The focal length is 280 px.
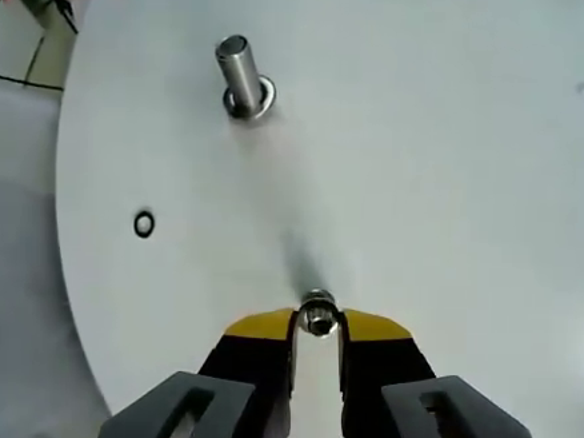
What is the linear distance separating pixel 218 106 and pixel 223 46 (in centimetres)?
7.1

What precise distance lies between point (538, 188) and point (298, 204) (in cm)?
19.6

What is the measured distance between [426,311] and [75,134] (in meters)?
0.32

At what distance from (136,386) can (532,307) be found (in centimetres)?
30.1

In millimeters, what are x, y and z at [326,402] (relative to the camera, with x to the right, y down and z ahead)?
(20, 118, 153)

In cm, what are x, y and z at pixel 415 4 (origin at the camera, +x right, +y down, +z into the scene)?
(12.3, -21.3, 20.4)

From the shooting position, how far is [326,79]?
0.628 feet

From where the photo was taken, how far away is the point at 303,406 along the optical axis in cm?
15.3

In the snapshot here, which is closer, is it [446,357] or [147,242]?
[446,357]

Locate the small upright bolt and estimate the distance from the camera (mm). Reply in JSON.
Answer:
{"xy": [319, 318], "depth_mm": 126}

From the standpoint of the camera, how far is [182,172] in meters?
0.19

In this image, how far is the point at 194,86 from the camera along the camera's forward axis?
19.8cm

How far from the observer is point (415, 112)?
0.18 meters

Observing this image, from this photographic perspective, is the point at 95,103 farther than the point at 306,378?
Yes

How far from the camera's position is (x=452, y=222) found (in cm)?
16.7

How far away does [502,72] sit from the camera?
0.607 feet

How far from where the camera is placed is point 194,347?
164 millimetres
